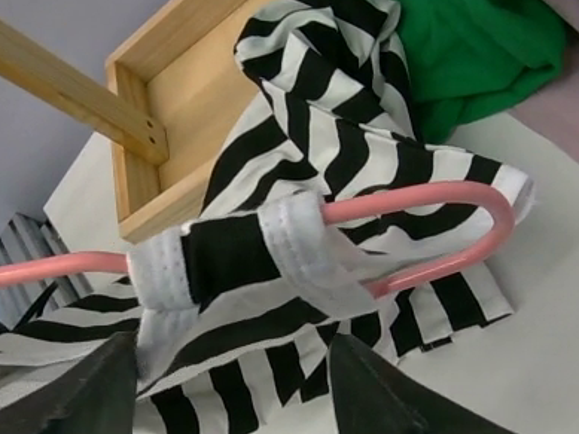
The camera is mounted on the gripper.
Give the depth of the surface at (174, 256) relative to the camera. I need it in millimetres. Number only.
160
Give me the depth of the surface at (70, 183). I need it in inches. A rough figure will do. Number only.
27
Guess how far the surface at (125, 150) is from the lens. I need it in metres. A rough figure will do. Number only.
0.55
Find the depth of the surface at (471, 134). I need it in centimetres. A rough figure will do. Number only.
41
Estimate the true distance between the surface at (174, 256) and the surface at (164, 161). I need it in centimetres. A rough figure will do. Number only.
44
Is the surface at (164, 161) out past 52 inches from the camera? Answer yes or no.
No
